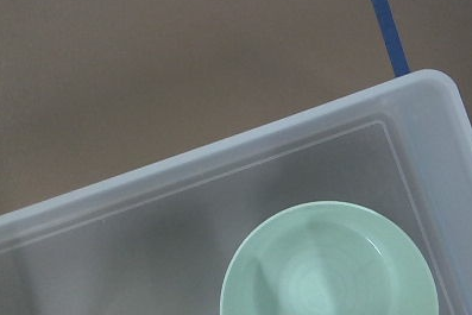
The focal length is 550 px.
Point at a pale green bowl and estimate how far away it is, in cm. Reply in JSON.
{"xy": [329, 294], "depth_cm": 34.9}
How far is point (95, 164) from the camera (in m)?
0.36
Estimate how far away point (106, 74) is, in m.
0.36
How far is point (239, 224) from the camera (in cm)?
35.5
